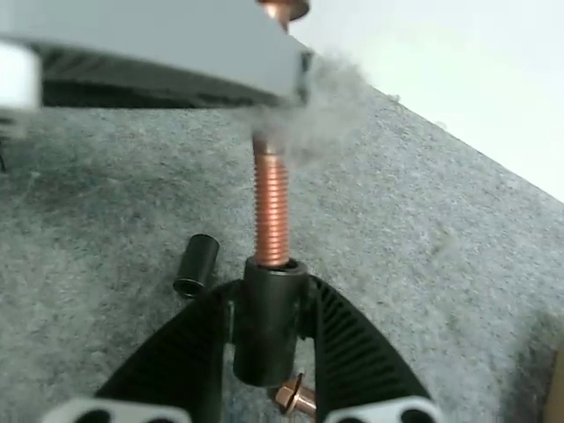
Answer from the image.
What's the distance from my viewpoint to the loose bolt at (296, 397)? Round it.
=> 18 centimeters
57 centimeters — is the spot at pixel (447, 105) closer than that to the camera?
=> yes
Depth of the spare black sleeve at (195, 263) from the viewer? Round it.
=> 21 centimeters
What's the distance to the spot at pixel (543, 24) from the camera position? Round it.
=> 35 centimeters
How far from the spot at pixel (84, 178) is the spot at pixel (543, 24)? Round it.
=> 39 centimeters
